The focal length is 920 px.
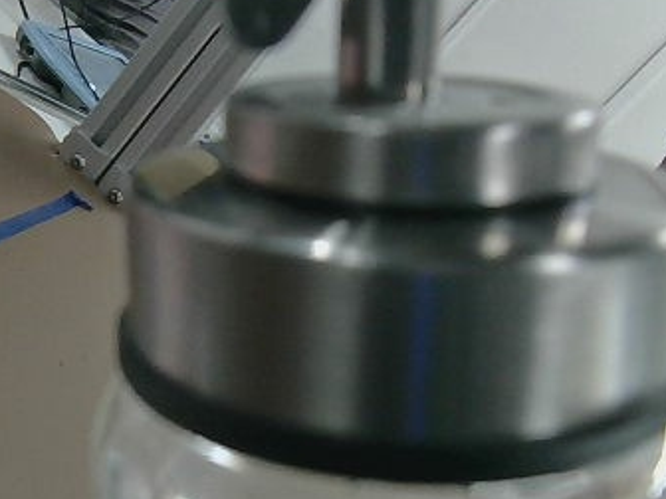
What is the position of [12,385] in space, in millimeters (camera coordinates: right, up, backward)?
(-137, -58, -382)

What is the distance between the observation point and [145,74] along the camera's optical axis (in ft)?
1.881

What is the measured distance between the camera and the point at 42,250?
493 mm

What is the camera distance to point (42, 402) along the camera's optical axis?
0.387 m

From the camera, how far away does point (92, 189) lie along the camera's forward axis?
589 mm

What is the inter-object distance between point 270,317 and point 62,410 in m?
0.123

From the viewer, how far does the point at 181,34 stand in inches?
22.28

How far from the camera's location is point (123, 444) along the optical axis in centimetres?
35.1

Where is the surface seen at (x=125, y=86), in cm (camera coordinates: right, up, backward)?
(-13.0, 10.3, -57.7)

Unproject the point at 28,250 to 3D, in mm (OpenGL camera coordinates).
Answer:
(-163, 0, -482)

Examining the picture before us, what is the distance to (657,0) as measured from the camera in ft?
7.663

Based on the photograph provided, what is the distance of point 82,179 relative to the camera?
59.4cm

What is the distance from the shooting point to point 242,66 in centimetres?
56.7
